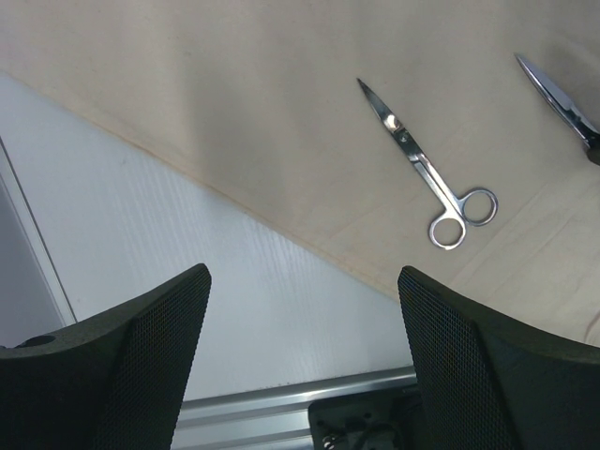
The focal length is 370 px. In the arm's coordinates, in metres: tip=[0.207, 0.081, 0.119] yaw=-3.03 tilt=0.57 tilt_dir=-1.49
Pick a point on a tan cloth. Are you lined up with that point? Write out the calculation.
Tan cloth: pixel (238, 91)
Going straight down, the gripper lands at: (301, 212)
Error right in the image ≈ -0.040 m
Error up in the image ≈ 0.078 m
Image right, in the arm's axes = (cos(yaw), sin(yaw)) = (cos(-3.03), sin(-3.03)) = (-0.994, -0.111)
Image up, in the arm's axes = (-sin(yaw), cos(yaw)) = (0.111, -0.994)
Move = error right * image right + error up * image up = -0.040 * (-0.994, -0.111) + 0.078 * (0.111, -0.994) = (0.048, -0.073) m
New position = tip + move = (0.207, 0.081) + (0.048, -0.073) = (0.255, 0.008) m
Distance to move = sqrt(0.048^2 + (-0.073)^2) = 0.087 m
Lined up (within 0.02 m)? 0.087 >= 0.02, so no
